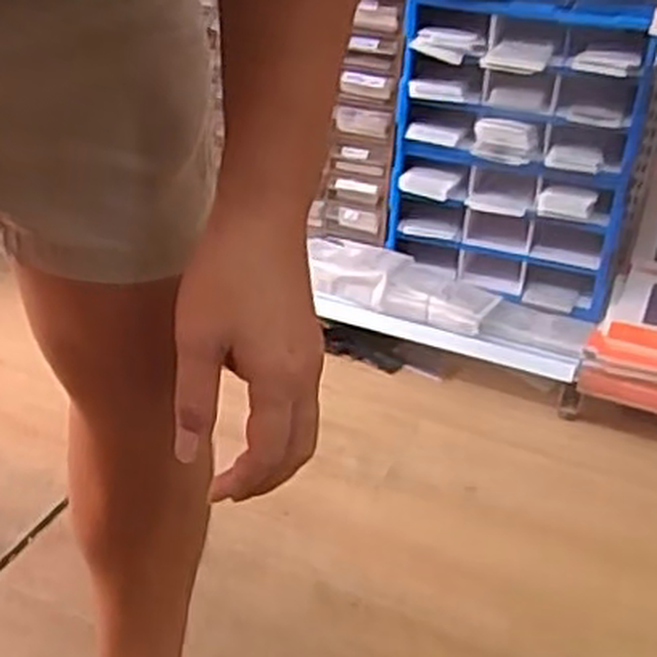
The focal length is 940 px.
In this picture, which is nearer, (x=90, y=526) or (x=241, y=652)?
(x=90, y=526)

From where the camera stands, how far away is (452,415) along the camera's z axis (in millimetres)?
1531

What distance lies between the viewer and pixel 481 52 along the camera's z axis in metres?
1.391

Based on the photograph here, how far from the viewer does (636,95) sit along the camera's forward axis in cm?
135.1

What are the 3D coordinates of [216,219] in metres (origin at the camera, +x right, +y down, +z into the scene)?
(-0.058, -0.056, 0.485)

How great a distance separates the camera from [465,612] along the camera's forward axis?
3.793 ft

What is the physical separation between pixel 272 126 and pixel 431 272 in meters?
1.104

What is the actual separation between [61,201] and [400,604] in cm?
76.5

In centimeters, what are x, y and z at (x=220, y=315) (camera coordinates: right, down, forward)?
(-5.6, -0.6, 48.5)

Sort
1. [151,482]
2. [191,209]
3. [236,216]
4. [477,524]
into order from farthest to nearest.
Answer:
[477,524], [151,482], [191,209], [236,216]

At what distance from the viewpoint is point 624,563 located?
125.2 cm

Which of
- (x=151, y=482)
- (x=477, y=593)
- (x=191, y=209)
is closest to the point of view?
(x=191, y=209)

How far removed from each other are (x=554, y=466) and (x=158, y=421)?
0.866 metres

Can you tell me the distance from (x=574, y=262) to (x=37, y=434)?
880 mm

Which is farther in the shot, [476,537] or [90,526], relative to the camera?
[476,537]

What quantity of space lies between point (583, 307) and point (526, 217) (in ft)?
0.568

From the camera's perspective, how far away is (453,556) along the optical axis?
1252 mm

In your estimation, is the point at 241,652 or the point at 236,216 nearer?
the point at 236,216

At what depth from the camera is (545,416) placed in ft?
4.926

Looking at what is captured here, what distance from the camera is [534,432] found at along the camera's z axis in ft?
4.897

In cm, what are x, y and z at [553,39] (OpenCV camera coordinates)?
(32.3, -41.5, 136.5)

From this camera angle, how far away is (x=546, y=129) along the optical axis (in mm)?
1408

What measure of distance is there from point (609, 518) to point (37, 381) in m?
0.892
